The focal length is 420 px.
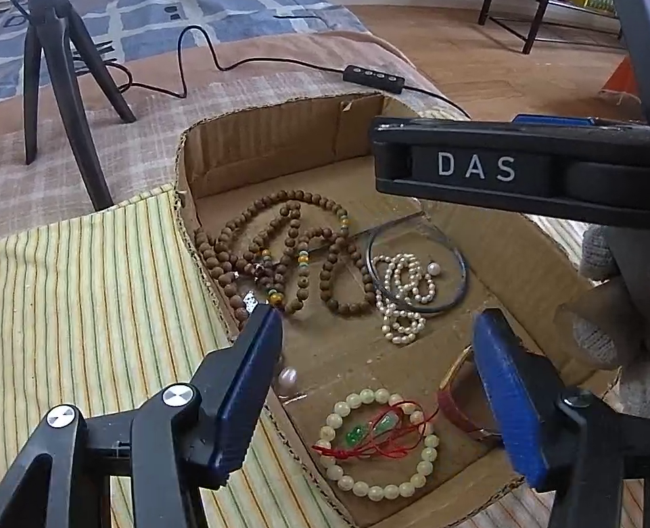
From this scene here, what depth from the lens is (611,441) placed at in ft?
0.196

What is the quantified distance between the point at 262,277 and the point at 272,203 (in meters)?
0.065

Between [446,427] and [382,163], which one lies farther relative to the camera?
[446,427]

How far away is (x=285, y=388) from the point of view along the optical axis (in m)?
0.217

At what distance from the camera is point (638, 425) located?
0.065m

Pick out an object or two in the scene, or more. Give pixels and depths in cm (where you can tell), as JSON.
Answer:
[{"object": "watch", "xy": [457, 385], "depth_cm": 21.8}, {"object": "loose pearl", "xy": [288, 381], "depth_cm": 21.9}, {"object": "pale bead bracelet", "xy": [379, 445]}, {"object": "shallow cardboard box", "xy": [265, 141], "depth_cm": 28.9}]

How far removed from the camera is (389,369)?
0.743ft

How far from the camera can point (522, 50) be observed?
144.1 centimetres

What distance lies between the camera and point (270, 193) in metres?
0.302

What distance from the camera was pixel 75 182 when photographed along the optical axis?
0.308 m

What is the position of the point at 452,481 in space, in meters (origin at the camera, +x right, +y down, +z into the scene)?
(0.060, 0.113, 0.184)

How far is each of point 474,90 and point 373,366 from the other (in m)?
1.164

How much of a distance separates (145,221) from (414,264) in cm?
19.4

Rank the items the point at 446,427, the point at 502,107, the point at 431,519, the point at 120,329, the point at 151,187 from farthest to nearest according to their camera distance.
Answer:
the point at 502,107 → the point at 151,187 → the point at 120,329 → the point at 446,427 → the point at 431,519

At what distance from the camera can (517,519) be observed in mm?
173

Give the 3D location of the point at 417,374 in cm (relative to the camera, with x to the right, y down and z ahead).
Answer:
(5.0, 6.3, 22.5)

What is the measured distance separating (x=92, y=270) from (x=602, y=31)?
3.038 metres

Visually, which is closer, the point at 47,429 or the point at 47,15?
the point at 47,429
